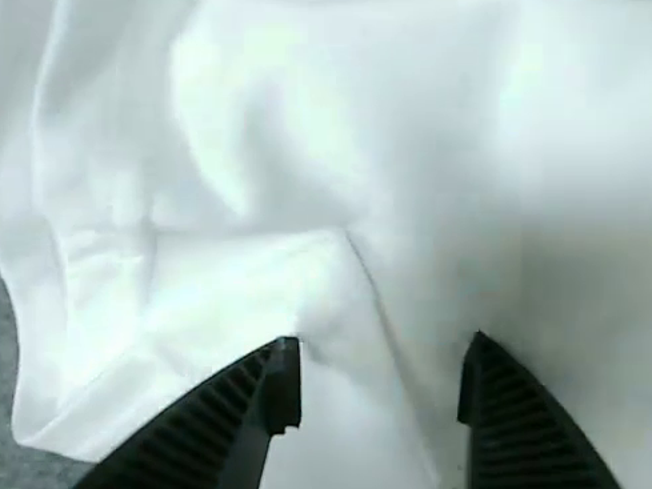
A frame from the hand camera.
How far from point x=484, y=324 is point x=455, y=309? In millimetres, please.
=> 7 millimetres
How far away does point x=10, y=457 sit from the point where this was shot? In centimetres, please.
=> 17.9 centimetres
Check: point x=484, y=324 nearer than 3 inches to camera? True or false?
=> false
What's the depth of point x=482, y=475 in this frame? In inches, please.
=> 3.5 inches
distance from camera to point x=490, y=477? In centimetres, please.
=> 8.9 centimetres
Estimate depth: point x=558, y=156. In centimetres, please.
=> 11.5 centimetres
